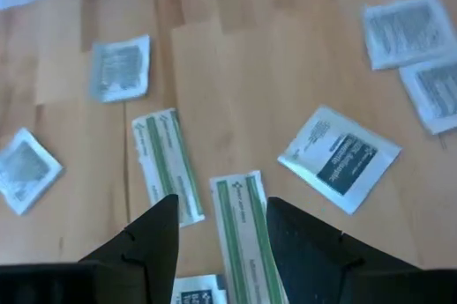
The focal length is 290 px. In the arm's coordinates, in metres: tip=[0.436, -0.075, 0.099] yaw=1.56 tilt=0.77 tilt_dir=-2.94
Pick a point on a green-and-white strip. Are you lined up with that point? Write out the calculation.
Green-and-white strip: pixel (244, 237)
Going straight down, the gripper lands at: (242, 236)
Offset right in the image ≈ 0.001 m
Offset up in the image ≈ -0.001 m
Image right, in the arm's axes = (cos(yaw), sin(yaw)) = (cos(1.56), sin(1.56)) = (0.011, 1.000)
Image up, in the arm's axes = (-sin(yaw), cos(yaw)) = (-1.000, 0.011)
Move = offset right × image right + offset up × image up = 0.001 × (0.011, 1.000) + (-0.001) × (-1.000, 0.011) = (0.001, 0.001) m
New position = tip + move = (0.436, -0.075) + (0.001, 0.001) = (0.437, -0.074) m
Length of the move = √(0.001² + 0.001²) = 0.001 m
Lined up (within 0.02 m)? 0.001 < 0.02, so yes
